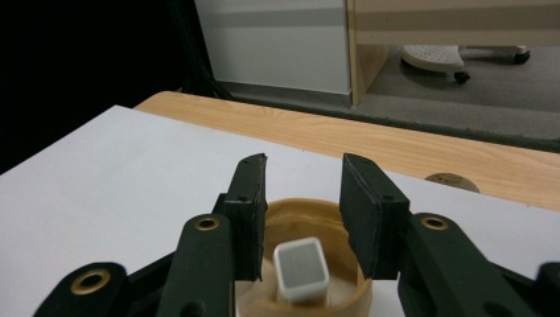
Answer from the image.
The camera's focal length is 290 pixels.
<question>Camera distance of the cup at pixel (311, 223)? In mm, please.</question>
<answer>Approx. 172 mm</answer>
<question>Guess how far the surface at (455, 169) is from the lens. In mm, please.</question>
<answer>Approx. 284 mm</answer>
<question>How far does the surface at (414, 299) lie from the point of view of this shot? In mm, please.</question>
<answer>Approx. 67 mm</answer>
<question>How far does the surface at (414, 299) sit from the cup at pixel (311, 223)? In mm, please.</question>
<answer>Approx. 107 mm</answer>
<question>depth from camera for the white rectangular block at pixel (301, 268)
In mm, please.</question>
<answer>Approx. 97 mm</answer>
